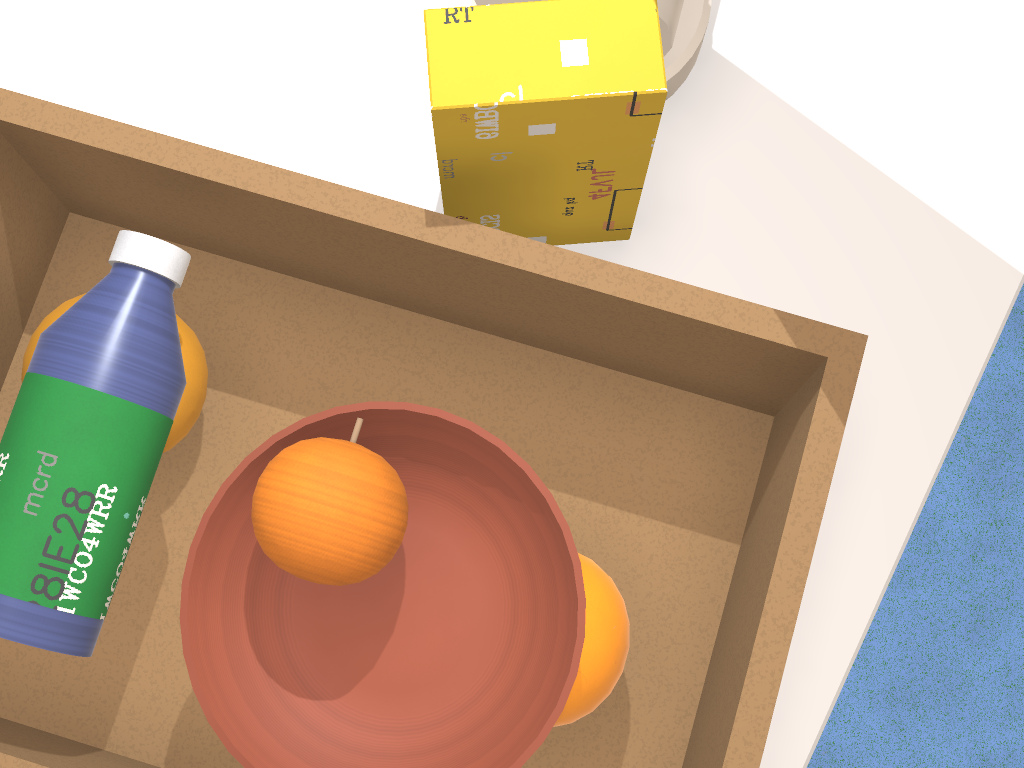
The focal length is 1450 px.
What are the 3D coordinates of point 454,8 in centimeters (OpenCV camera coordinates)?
(-2.2, -14.1, 54.2)

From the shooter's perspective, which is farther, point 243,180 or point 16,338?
point 16,338

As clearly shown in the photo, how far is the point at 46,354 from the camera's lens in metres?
0.553

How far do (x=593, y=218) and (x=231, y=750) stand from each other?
28.4 cm

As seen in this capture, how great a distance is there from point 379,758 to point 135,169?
26.0cm

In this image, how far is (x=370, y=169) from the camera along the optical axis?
712mm

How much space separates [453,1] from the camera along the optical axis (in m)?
0.732

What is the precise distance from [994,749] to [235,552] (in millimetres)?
1065

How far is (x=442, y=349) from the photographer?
0.689m

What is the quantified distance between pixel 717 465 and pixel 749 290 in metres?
0.088

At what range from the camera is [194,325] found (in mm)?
691

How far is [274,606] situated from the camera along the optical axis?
0.590 m

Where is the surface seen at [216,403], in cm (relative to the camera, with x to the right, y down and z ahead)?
(-14.0, 0.9, 68.2)

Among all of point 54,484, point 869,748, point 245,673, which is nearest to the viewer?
point 54,484

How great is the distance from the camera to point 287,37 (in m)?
0.727

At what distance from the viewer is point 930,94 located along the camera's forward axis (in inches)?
28.41

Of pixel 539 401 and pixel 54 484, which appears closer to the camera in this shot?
pixel 54 484

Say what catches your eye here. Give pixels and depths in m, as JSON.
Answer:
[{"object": "box", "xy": [546, 114], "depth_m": 0.547}]
